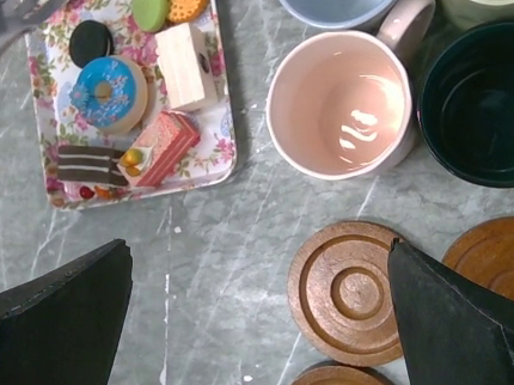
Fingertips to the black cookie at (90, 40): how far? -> 14.4 in
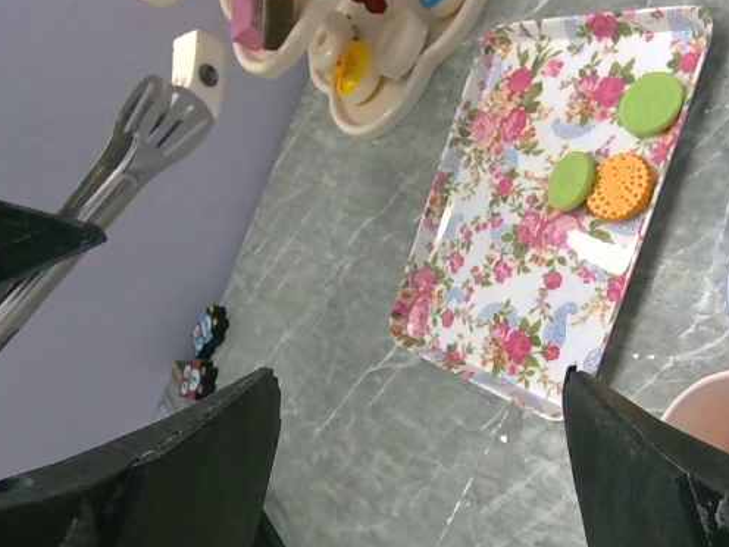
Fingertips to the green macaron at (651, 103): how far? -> 13.0 in
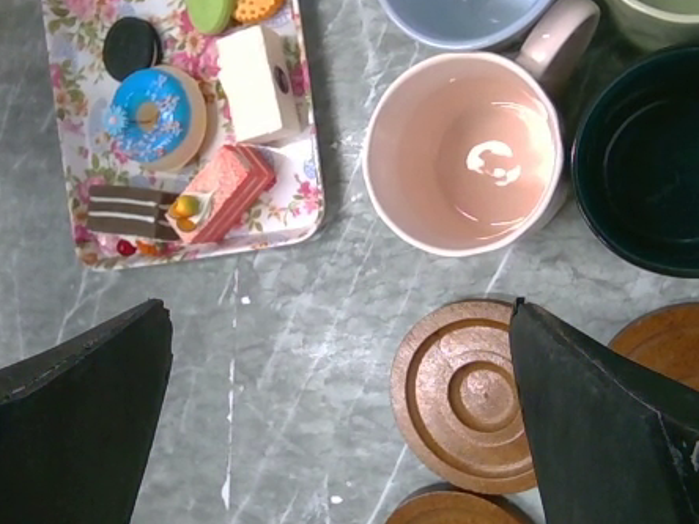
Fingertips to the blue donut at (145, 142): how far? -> 11.7 in
